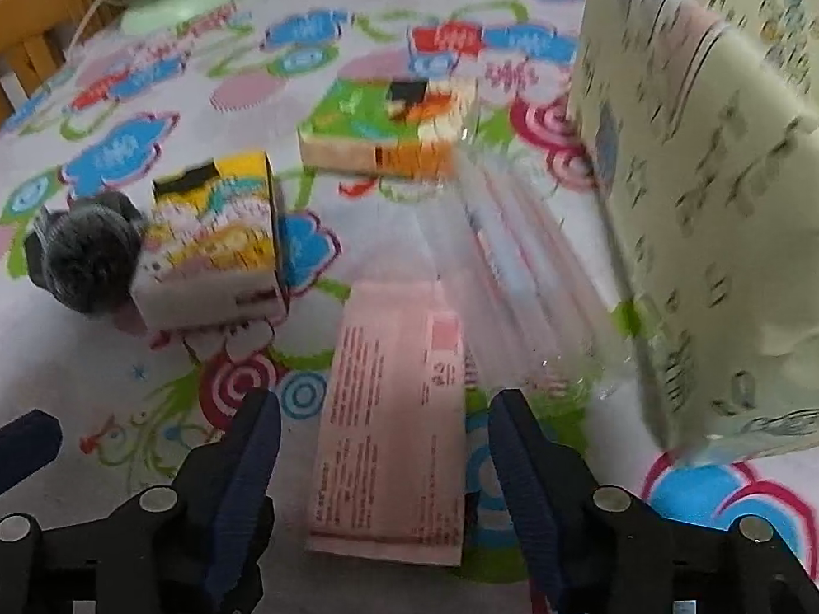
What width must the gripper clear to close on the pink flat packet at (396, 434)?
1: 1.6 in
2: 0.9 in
1: 1.6 in

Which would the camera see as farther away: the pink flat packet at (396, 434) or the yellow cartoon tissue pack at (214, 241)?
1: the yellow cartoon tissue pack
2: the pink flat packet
1: the yellow cartoon tissue pack

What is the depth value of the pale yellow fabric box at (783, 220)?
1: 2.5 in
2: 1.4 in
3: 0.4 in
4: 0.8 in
1: 2.5 in

